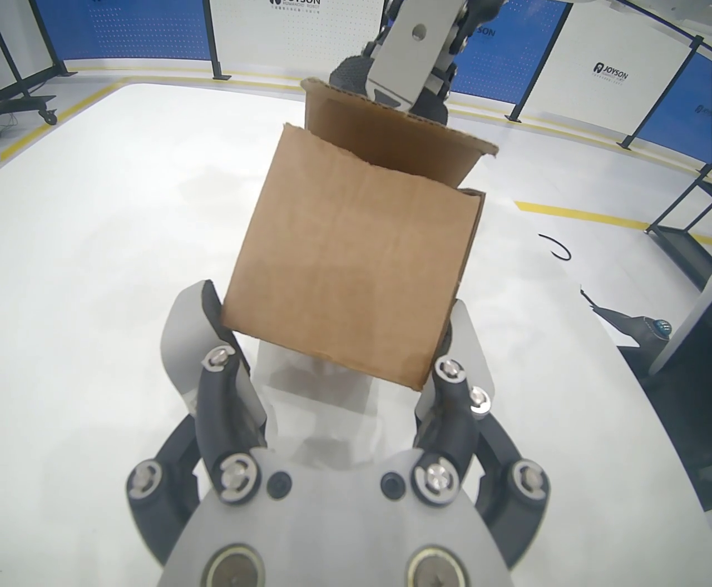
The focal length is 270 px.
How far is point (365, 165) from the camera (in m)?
0.099
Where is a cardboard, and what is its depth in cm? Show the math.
Position in the image: (349, 265)
Opposite edges: (319, 357), (403, 114)
Size in pixels = sqrt((403 - 319)^2 + (357 - 114)^2) = 257 px
Real size ≈ 8.9 cm
Distance from the camera = focal length * real size / size in pixels = 270 * 8.9 / 257 = 9.4 cm
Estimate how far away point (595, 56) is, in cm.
218.5
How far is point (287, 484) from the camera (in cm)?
5.7
